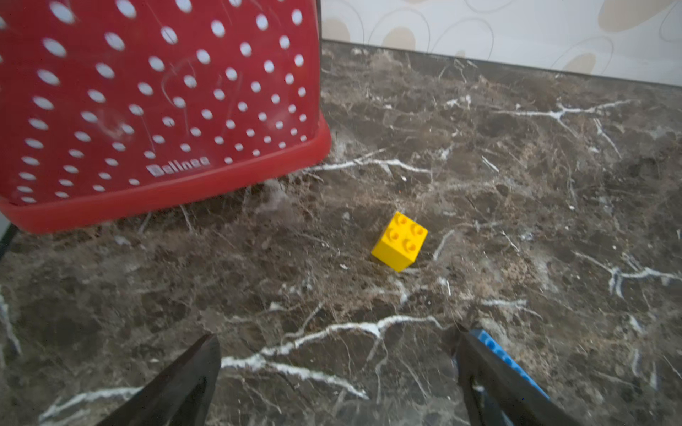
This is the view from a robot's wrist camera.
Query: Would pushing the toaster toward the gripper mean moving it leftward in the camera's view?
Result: no
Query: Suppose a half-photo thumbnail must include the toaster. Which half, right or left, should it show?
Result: left
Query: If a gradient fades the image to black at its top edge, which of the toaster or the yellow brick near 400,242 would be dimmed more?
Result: the toaster
